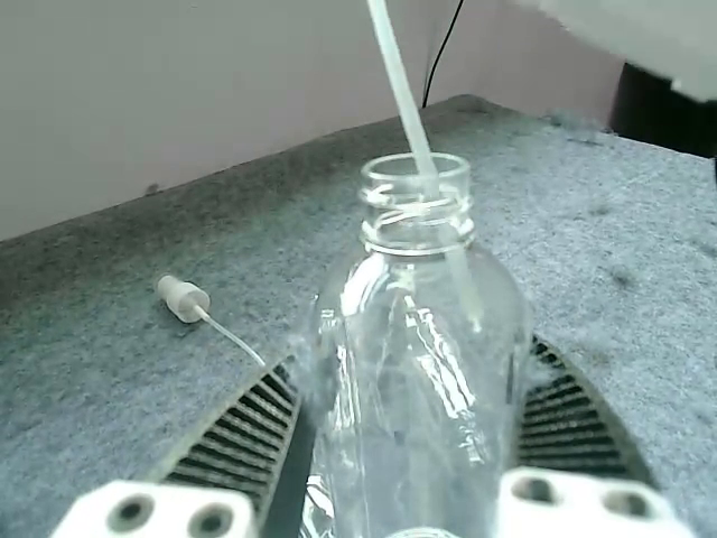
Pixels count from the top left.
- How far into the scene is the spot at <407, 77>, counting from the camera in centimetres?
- 66.1 centimeters
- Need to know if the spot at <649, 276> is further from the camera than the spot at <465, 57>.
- no
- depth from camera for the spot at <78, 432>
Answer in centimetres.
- 25.9 centimeters
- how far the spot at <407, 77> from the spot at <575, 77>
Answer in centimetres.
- 44.9 centimeters
